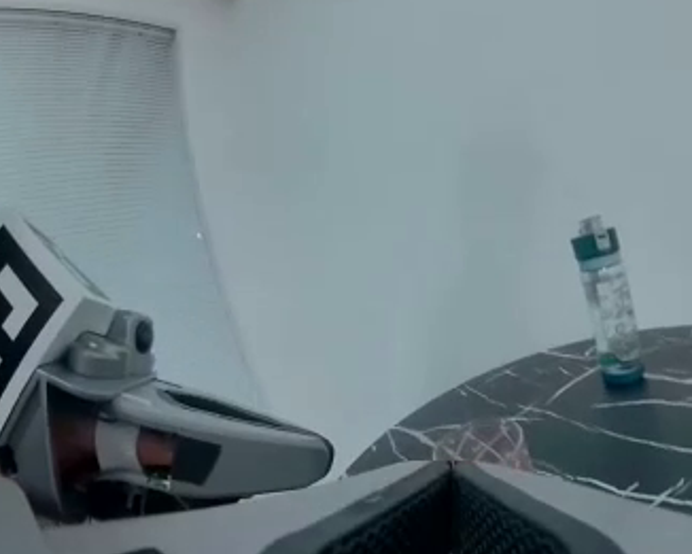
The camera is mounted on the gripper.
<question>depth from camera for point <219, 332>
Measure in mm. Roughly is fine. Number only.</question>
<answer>1228</answer>
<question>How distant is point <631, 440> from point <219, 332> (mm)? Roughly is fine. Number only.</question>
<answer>1263</answer>
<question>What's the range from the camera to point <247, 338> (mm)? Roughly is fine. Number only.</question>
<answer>1335</answer>
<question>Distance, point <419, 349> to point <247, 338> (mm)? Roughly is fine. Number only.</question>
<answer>744</answer>
